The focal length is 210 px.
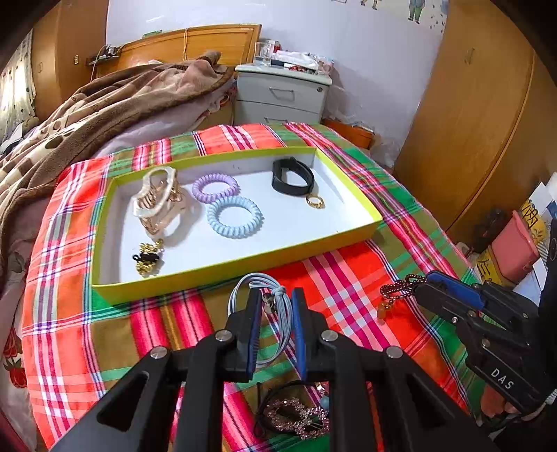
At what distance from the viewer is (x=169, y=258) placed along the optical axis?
178 mm

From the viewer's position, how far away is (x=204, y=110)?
26.19 inches

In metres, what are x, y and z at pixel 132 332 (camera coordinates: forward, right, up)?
(0.130, -0.113, -0.074)

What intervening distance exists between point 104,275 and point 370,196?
13.06 inches

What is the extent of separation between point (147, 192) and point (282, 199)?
0.150 meters

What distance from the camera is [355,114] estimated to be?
1.033m

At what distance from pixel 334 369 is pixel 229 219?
0.594ft

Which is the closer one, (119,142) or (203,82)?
(119,142)

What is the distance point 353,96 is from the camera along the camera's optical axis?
98.6 cm

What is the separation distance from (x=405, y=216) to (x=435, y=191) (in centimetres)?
78.1

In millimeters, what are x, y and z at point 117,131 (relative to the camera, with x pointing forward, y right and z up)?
(372, -393, 268)

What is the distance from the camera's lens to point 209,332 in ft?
0.478

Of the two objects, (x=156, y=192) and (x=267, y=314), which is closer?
(x=267, y=314)

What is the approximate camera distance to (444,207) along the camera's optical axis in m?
0.702

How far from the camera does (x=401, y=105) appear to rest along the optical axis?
3.210ft

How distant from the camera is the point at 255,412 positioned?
0.367 ft

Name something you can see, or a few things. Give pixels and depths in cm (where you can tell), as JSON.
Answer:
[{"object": "sparkly pink hair clip", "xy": [298, 419], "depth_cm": 10.7}, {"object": "black band", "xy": [292, 176]}, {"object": "blue coil tie", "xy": [234, 217]}, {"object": "yellow box", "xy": [223, 275], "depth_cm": 16.5}, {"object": "purple coil tie", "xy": [215, 188]}, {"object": "gold ring", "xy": [315, 202]}]
